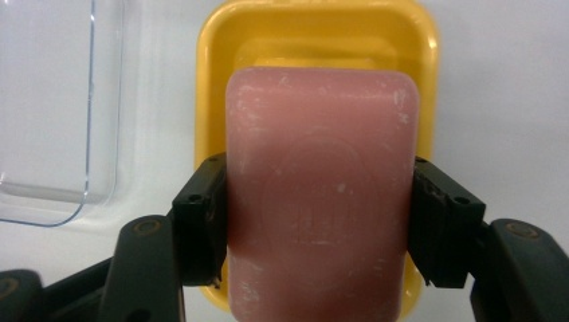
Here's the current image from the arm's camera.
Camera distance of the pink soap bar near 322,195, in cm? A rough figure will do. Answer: roughly 7 centimeters
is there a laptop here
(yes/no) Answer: no
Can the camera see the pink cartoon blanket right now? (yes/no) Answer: no
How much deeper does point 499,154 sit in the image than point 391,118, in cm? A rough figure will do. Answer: roughly 7 centimeters
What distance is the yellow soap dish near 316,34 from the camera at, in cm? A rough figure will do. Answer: roughly 12 centimeters
